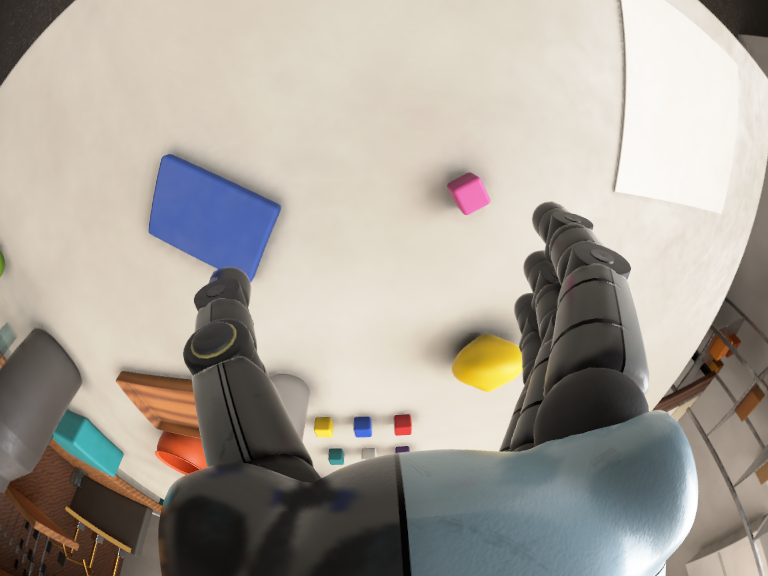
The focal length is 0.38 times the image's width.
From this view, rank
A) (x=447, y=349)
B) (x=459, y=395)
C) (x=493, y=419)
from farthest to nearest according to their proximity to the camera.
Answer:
(x=493, y=419), (x=459, y=395), (x=447, y=349)

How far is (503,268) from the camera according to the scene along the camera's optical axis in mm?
328

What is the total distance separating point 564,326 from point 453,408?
47.0cm

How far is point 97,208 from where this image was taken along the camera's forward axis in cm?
25.2

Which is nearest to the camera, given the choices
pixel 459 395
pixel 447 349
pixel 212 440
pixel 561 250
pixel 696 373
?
pixel 212 440

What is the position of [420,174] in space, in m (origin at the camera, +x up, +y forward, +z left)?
(0.110, 0.268, -0.035)

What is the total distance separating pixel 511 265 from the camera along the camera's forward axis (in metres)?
0.326

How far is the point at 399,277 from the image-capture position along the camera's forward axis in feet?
1.085

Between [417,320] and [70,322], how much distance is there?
70.0 cm

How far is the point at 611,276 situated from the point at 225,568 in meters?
0.108

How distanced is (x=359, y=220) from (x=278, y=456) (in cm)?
25.5

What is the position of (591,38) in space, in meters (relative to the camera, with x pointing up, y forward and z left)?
(0.267, 0.174, -0.222)

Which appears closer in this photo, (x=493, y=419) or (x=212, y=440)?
(x=212, y=440)

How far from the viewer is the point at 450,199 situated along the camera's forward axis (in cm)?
28.3

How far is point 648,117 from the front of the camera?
211 millimetres

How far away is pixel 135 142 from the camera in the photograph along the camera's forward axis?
220 mm

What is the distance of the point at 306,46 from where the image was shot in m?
0.195

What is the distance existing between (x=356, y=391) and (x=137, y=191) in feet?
1.381

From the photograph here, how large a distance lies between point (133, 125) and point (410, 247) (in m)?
0.356

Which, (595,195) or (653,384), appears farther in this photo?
(653,384)

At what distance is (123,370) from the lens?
16.83 inches

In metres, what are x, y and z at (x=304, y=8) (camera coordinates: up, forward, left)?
(0.252, 0.172, 0.072)

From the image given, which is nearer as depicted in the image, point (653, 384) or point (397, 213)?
point (397, 213)
